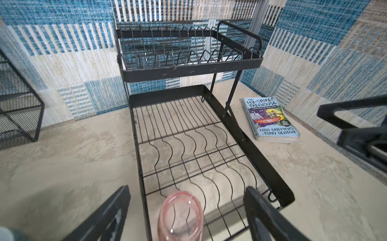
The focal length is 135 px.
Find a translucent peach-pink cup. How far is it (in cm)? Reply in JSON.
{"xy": [180, 216], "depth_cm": 18.8}
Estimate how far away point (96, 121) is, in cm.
44.2
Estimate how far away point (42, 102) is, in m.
0.350
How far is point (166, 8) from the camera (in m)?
0.403
